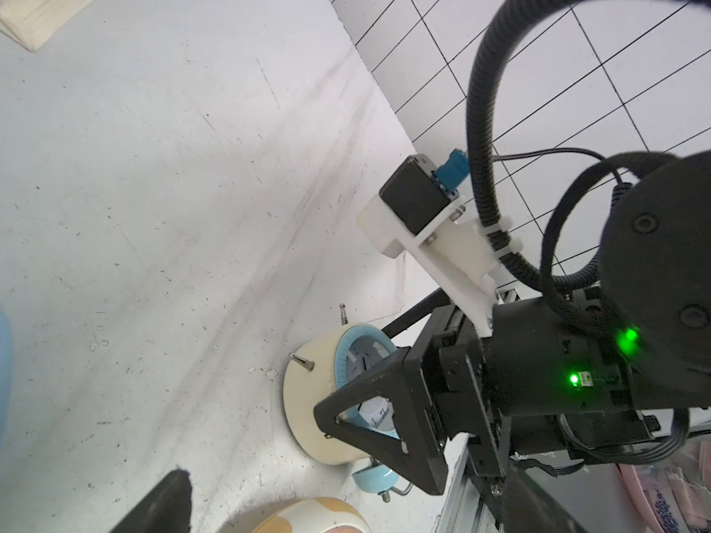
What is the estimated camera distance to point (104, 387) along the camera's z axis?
17.6cm

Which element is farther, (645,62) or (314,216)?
(645,62)

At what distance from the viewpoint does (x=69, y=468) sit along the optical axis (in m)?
0.155

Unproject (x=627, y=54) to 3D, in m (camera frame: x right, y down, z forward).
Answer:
(0.358, -0.263, 0.513)

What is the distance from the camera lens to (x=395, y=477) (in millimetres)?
238

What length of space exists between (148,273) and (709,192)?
0.814 ft

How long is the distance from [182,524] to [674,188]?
6.24 inches

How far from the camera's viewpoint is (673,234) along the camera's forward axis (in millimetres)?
109

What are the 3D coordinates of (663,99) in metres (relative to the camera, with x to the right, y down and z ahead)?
(0.404, -0.206, 0.510)

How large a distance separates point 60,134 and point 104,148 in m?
0.022

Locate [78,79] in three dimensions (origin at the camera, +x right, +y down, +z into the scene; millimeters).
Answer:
(-178, -112, 230)

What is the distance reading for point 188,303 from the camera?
0.738ft

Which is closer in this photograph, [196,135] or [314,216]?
[196,135]

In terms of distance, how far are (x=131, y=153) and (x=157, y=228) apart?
0.052 meters

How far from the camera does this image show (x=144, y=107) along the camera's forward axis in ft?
0.850

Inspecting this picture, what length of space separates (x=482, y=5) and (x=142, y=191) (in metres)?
0.568

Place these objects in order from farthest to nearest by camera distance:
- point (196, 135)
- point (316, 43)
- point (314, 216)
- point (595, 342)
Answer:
point (316, 43) → point (314, 216) → point (196, 135) → point (595, 342)

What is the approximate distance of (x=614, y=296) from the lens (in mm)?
113

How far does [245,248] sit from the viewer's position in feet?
0.908

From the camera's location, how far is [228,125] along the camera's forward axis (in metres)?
0.316

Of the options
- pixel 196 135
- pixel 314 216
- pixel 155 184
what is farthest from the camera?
pixel 314 216

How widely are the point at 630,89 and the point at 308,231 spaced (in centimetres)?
49.3

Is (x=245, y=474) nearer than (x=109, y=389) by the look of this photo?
No
